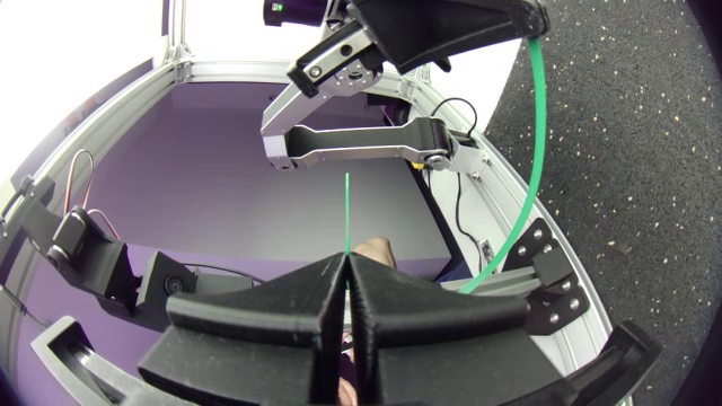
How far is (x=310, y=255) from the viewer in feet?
4.440

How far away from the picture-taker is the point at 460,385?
29 millimetres

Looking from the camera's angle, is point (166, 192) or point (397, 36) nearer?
point (397, 36)

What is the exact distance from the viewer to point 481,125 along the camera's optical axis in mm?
485

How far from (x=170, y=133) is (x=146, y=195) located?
2.049 ft

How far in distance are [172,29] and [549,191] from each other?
0.950 metres

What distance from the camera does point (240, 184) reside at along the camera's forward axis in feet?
4.972

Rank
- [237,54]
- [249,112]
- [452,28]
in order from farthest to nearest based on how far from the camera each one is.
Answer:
[249,112], [237,54], [452,28]

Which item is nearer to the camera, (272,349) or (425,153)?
(272,349)

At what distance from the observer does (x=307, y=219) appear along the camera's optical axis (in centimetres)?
149.0

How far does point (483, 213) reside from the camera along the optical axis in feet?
1.534

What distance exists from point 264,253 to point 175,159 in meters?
0.961

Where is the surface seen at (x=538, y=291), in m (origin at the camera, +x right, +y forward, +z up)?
(0.249, 0.253, -0.134)

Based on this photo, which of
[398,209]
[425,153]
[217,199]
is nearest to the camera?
[425,153]

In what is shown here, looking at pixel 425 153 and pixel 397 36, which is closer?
pixel 397 36

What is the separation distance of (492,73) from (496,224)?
30.8 cm

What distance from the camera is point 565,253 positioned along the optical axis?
9.54 inches

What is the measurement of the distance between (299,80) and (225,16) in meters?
0.689

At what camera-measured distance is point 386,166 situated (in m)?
1.972

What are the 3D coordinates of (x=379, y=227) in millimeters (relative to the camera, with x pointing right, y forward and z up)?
(183, 1591, -232)

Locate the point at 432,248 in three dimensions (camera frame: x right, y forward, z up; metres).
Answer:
(0.537, 1.589, -0.383)

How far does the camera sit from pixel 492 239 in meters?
0.435

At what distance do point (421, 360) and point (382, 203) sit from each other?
169.8 cm
